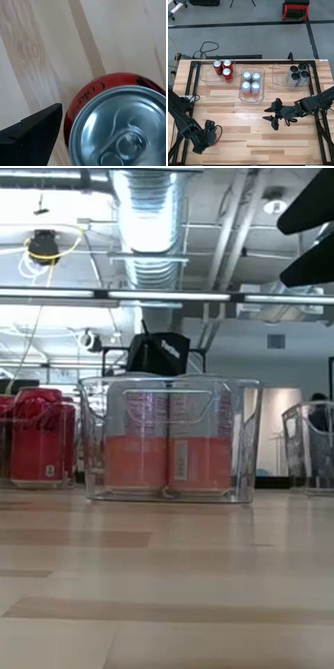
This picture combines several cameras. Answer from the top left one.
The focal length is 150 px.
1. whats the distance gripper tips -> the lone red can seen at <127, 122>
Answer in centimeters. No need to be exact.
4 centimeters
